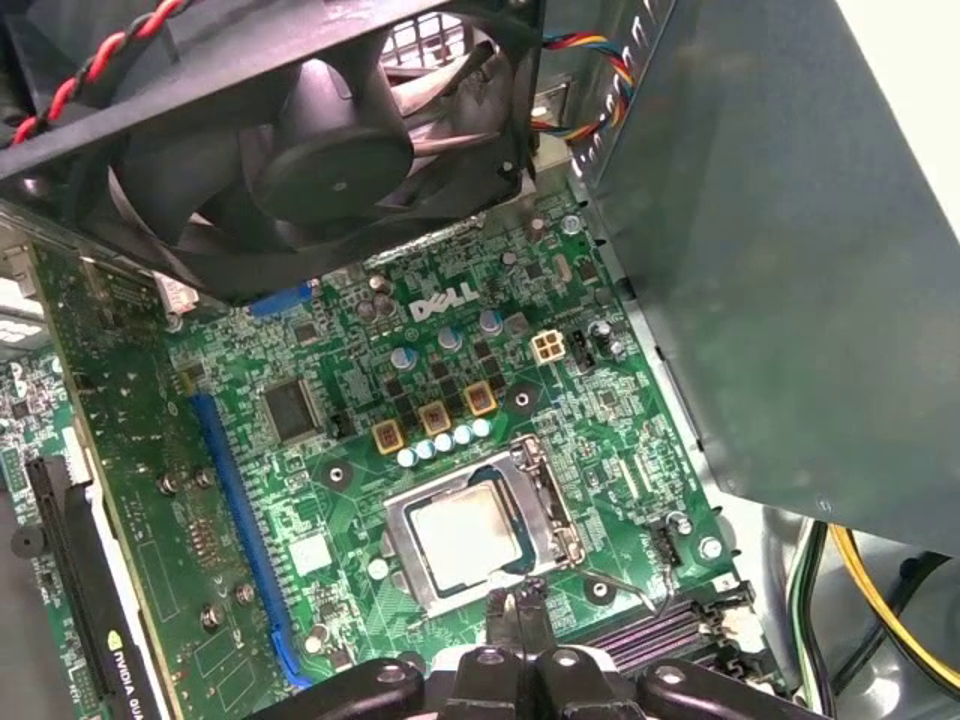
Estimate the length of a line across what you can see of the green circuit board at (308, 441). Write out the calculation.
Physical size ≈ 17.9 cm
Endpoints: (106, 490), (644, 360)
Size in pixels = √((644 - 106)² + (490 - 360)²) = 553 px
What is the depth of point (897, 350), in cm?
10.7
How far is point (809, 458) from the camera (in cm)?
15.4
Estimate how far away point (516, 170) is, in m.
0.165
